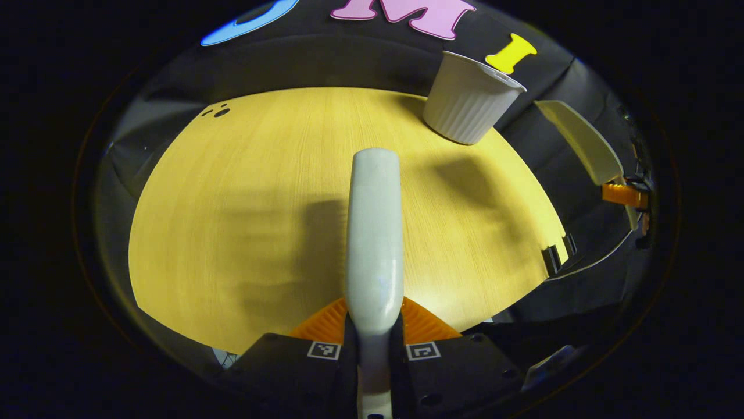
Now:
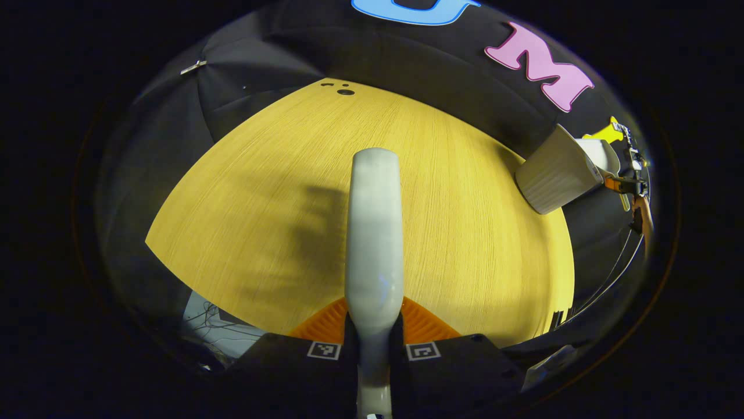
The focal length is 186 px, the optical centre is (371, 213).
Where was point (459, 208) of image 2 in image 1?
[321, 180]
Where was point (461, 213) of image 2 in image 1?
[324, 185]
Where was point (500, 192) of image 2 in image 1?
[396, 143]
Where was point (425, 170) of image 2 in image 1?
[280, 155]
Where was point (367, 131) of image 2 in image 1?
[231, 142]
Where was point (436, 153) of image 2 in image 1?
[300, 132]
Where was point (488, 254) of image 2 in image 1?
hidden
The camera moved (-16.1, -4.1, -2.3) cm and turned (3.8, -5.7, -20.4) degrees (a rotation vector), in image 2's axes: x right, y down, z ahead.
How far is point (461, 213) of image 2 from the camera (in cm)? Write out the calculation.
Match in image 1: (324, 185)
Lens distortion: too large to triangulate
Depth by eye ~ 26.3 cm
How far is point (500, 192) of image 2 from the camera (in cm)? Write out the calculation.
Match in image 1: (396, 143)
Lens distortion: too large to triangulate
Depth by eye ~ 33.3 cm
